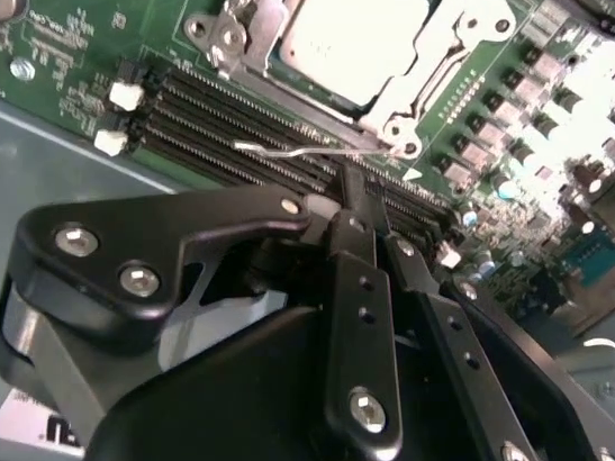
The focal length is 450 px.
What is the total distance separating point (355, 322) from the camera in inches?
3.17

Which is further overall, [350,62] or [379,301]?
[350,62]

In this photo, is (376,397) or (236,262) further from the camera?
(236,262)

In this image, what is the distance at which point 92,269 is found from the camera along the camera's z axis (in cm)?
7.1

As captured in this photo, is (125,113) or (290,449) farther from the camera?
(125,113)

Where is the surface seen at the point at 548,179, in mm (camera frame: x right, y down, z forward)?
(107, -23, 192)

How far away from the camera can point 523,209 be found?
202mm

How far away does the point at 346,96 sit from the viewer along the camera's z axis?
0.539ft

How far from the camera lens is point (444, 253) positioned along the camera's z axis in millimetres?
196

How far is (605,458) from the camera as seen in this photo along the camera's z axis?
77 millimetres

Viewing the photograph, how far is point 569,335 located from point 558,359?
2.6 centimetres

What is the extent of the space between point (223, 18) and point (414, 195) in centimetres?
10.6

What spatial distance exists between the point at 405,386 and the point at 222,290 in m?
0.05

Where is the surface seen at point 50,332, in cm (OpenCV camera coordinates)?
(-4.1, 1.6, 7.1)

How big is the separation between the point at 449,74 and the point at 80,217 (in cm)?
13.6

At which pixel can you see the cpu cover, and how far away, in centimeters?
(458, 21), 15.1 centimeters

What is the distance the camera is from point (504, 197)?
7.77 inches

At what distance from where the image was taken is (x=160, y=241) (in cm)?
8.2
